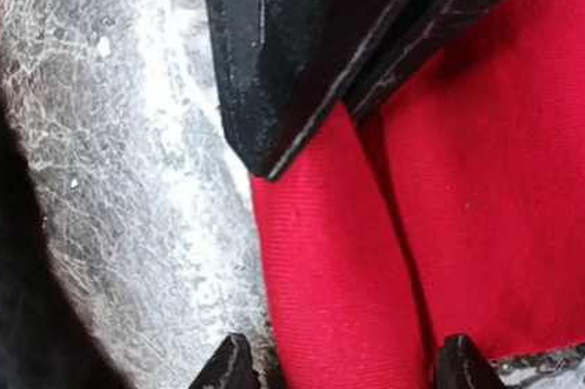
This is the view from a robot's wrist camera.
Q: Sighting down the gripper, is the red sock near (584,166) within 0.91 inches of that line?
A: no
